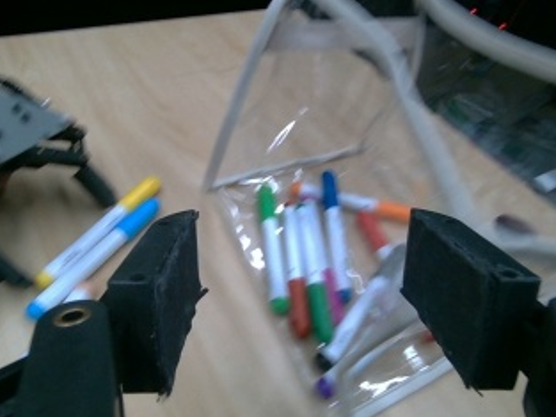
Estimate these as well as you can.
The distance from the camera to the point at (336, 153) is 45.1 cm.
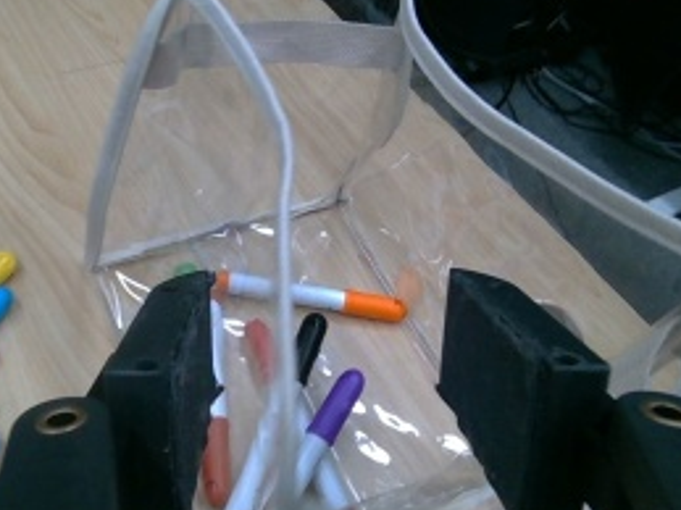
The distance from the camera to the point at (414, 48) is 26.3 cm.
